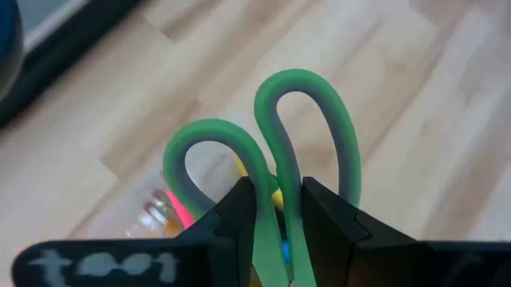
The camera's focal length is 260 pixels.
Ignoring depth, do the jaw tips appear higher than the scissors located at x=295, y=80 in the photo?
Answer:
no
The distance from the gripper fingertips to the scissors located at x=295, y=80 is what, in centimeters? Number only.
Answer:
4.6
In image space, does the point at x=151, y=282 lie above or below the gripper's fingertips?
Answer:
below
